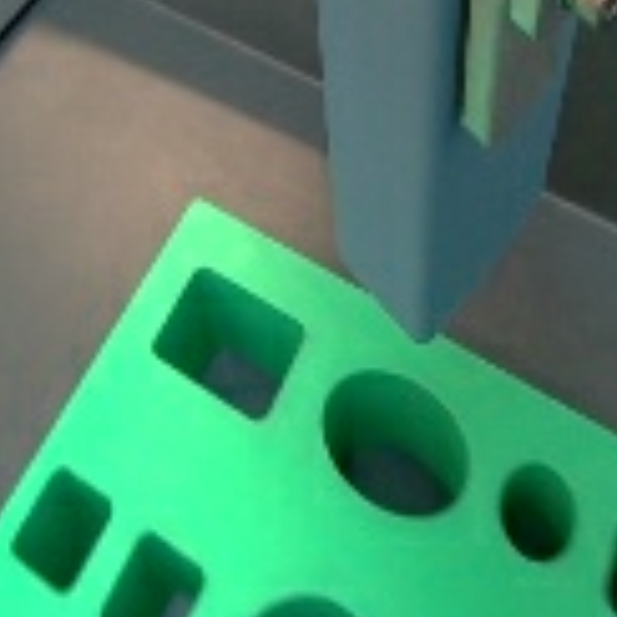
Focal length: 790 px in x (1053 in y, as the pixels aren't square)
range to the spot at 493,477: 0.28 metres
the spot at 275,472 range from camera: 0.28 metres
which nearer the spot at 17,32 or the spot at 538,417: the spot at 538,417
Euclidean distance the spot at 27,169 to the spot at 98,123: 0.04 metres
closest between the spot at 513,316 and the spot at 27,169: the spot at 513,316
